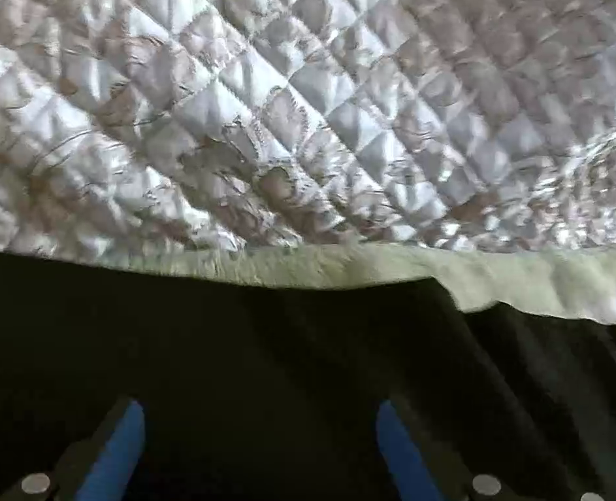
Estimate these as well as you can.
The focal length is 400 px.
Prompt: Does the spot at pixel (x=391, y=210) fall at a range of less than 20cm from the camera?
Response: no

Prompt: Which one is closer to the lens, the spot at pixel (x=425, y=231) or the spot at pixel (x=474, y=43), in this image?
Response: spot at pixel (x=474, y=43)

Prompt: Could you estimate how far the spot at pixel (x=173, y=47) is from the camera? Answer in centimeters. Just the number.
Response: 19.8

